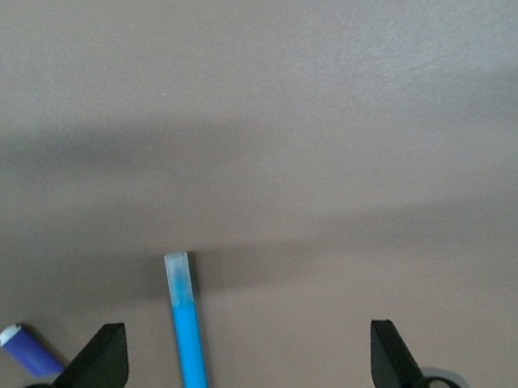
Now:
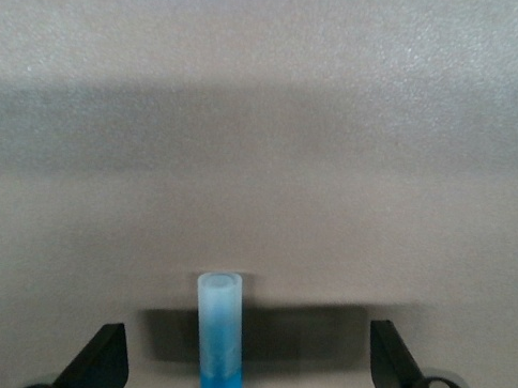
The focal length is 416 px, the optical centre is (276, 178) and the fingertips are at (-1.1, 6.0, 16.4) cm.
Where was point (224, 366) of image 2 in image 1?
[183, 299]
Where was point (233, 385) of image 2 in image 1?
[190, 309]
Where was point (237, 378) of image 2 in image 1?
[191, 306]
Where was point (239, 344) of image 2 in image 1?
[190, 287]
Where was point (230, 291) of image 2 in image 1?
[181, 260]
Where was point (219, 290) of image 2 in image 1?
[175, 260]
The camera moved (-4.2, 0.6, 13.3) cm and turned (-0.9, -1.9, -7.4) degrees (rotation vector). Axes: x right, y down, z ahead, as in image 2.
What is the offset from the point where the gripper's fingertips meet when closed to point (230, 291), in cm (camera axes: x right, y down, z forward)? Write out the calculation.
Match in image 1: (181, 260)
Lens distortion: too large to triangulate
Depth ≈ 14.6 cm
Right of the camera = (x - centre x) * depth / focal length = (230 - 276) * 14.6 / 416 = -1.6 cm
Down from the camera = (y - centre y) * depth / focal length = (291 - 178) * 14.6 / 416 = 4.0 cm
From the fingertips = (right, down, depth) - fingertips = (-1.6, 4.0, 14.6) - (-1.1, 6.0, 16.4) = (-0.5, -2.0, -1.8) cm
Would the fingertips close on that exact spot? no
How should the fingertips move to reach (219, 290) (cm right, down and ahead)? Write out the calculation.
Match in image 1: (175, 260)
Lens distortion: too large to triangulate
Depth ≈ 14.5 cm
Right of the camera = (x - centre x) * depth / focal length = (219 - 276) * 14.5 / 416 = -2.0 cm
Down from the camera = (y - centre y) * depth / focal length = (290 - 178) * 14.5 / 416 = 3.9 cm
From the fingertips = (right, down, depth) - fingertips = (-2.0, 3.9, 14.5) - (-1.1, 6.0, 16.4) = (-0.9, -2.1, -1.9) cm
Would the fingertips close on that exact spot? no
